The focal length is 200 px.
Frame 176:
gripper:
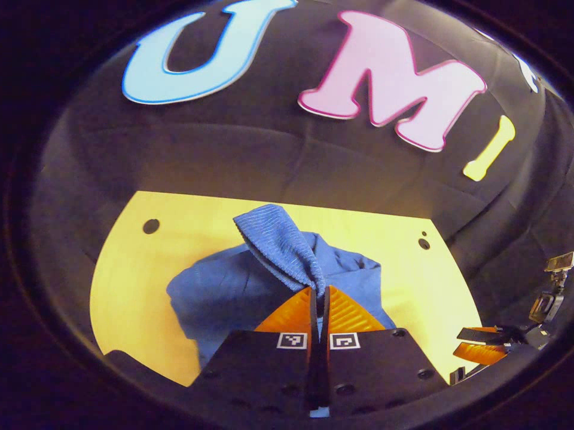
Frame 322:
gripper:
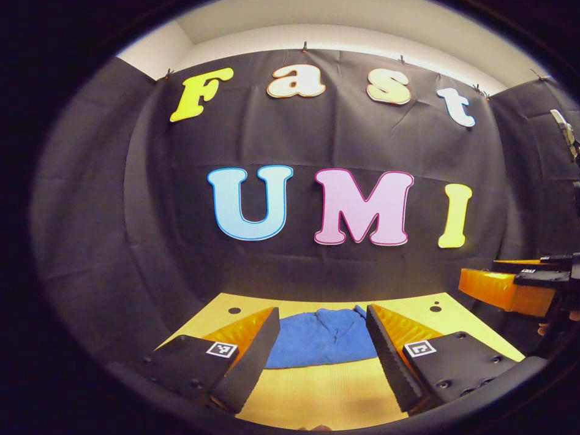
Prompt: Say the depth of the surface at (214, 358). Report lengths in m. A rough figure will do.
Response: About 0.06 m.

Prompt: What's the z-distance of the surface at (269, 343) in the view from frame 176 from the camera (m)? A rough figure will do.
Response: About 0.06 m.

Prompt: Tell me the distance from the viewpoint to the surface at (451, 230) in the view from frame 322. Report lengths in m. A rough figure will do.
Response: About 0.52 m.

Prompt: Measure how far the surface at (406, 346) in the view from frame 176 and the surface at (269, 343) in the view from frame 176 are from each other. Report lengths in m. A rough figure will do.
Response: About 0.06 m.

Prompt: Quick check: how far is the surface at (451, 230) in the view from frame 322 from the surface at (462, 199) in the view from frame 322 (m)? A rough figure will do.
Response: About 0.14 m.

